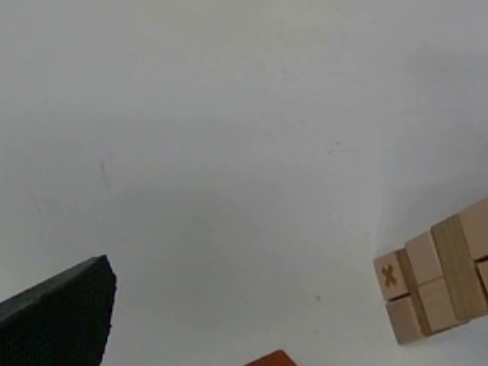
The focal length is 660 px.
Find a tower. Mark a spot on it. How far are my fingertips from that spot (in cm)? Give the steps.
Where the fingertips would meet: at (298, 270), depth ~ 14.9 cm
Tower: at (458, 272), depth ~ 39.1 cm
Forward = object depth - fingertip depth = 39.1 - 14.9 = 24.2 cm
Right of the fingertips ~ 8.6 cm
Down from the fingertips ~ 3.0 cm
Straight-line distance = sqrt(forward**2 + right**2 + down**2) = sqrt(24.2**2 + 8.6**2 + 3.0**2) = 25.9 cm
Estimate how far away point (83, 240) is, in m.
0.39
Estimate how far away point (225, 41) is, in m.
0.48
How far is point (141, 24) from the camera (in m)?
0.46
